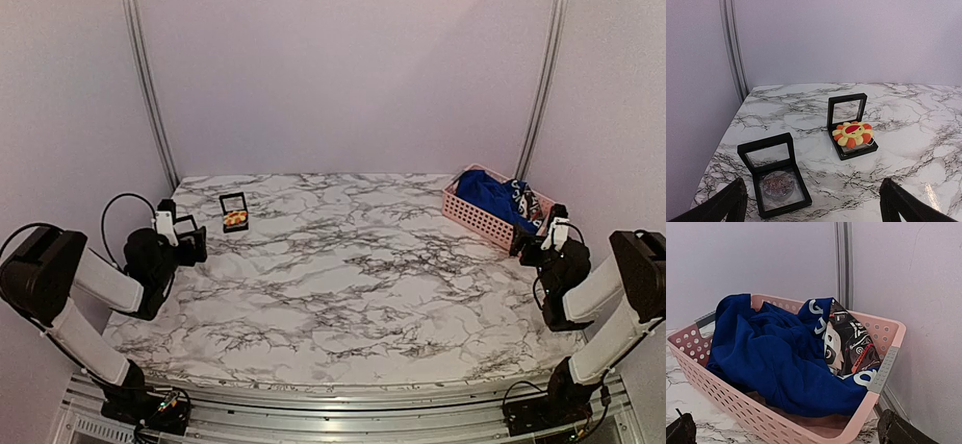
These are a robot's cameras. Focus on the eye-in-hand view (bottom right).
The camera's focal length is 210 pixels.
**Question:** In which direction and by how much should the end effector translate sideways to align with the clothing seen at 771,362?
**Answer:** left: 1.5 cm

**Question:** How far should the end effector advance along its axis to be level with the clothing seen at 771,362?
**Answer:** 13.2 cm

